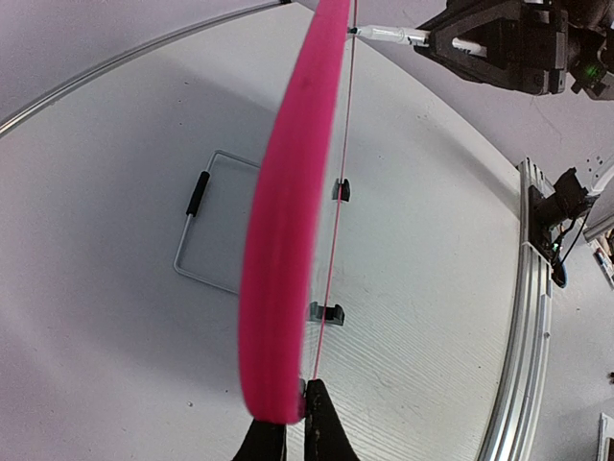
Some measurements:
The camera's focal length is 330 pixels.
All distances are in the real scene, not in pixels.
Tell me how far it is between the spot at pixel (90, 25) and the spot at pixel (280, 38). Roughly 13.8 inches.
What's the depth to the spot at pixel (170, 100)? Roughly 15.4 inches.
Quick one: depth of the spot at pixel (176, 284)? Roughly 11.2 inches.
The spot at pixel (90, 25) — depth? Roughly 13.2 inches.
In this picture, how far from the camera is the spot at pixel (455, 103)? Roughly 27.0 inches.
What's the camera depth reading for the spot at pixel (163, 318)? Roughly 10.5 inches.
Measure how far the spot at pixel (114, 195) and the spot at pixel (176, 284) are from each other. Roughly 4.6 inches.
